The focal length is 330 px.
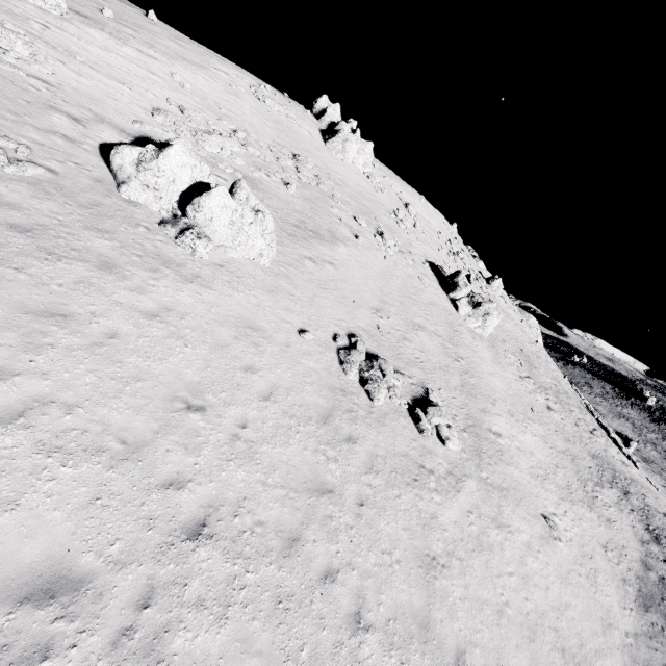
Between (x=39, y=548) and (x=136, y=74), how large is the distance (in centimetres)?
2617

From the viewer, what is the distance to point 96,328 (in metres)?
8.62

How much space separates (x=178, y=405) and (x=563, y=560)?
16.9m

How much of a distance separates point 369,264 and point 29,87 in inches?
749

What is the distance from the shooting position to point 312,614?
7.07 meters

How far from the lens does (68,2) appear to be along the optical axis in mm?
22156

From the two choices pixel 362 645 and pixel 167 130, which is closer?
pixel 362 645

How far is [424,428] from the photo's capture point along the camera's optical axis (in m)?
14.2

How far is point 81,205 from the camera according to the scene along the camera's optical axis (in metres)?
11.3

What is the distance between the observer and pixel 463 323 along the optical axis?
29.0 metres

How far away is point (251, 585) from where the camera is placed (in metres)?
6.77

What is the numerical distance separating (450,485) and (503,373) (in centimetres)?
1705

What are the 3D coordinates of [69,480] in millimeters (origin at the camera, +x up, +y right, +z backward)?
(-2758, -4942, -6238)

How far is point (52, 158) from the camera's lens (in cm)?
1204

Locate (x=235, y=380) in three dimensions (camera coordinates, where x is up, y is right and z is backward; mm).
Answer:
(-1449, -2977, -10188)

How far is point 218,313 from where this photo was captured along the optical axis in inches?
458

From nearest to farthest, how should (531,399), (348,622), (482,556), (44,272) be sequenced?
(348,622) < (44,272) < (482,556) < (531,399)

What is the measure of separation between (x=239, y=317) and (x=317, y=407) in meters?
4.30

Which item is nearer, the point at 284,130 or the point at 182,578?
the point at 182,578

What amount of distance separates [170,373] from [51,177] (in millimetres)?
8575

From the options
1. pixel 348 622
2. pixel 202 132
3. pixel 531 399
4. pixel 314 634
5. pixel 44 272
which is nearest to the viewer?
pixel 314 634

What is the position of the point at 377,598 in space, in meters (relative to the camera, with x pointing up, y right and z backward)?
(-6.51, 1.08, -8.15)
